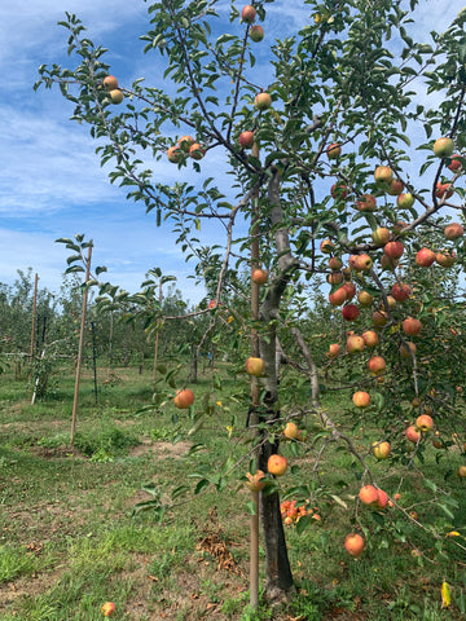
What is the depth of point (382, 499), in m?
1.95
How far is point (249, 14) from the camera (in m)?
2.66
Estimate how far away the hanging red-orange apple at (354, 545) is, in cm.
211.3
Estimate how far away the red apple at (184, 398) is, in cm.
202.9
